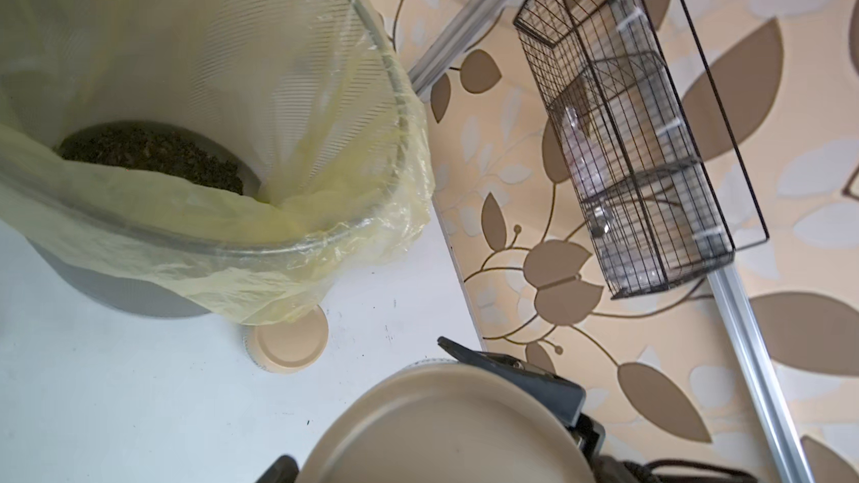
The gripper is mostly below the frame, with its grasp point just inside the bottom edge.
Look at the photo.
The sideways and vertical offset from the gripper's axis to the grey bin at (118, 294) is 33.1 centimeters to the left and 7.8 centimeters down.
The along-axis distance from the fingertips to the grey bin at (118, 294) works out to 23.9 centimeters.
